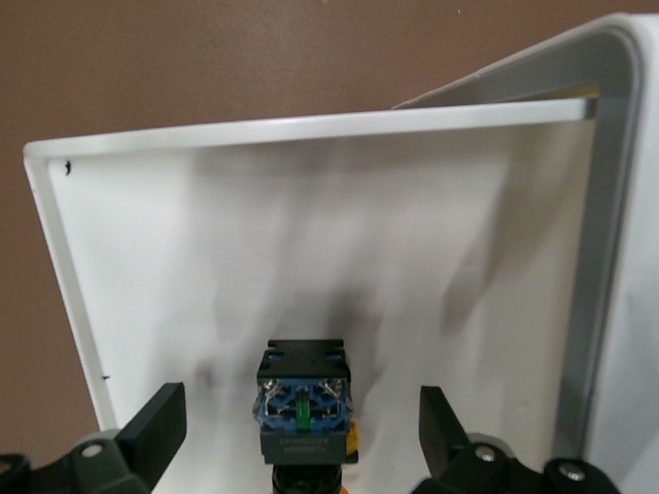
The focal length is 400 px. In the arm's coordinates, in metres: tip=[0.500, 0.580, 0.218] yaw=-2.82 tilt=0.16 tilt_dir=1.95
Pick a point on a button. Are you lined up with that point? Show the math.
Button: pixel (302, 401)
Where the gripper would land: (305, 393)
Gap right in the image: about 0.000 m
Gap up in the image: about 0.009 m
Image right, in the arm's axes = (cos(yaw), sin(yaw)) = (cos(-2.82), sin(-2.82)) = (-0.949, -0.316)
Image up, in the arm's axes = (-sin(yaw), cos(yaw)) = (0.316, -0.949)
Move = gap right * image right + gap up * image up = 0.000 * (-0.949, -0.316) + 0.009 * (0.316, -0.949) = (0.003, -0.009) m
New position = tip + move = (0.500, 0.580) + (0.003, -0.009) = (0.503, 0.571) m
Distance to move = sqrt(0.003^2 + (-0.009)^2) = 0.009 m
Lined up (within 0.02 m)? 0.009 < 0.02, so yes
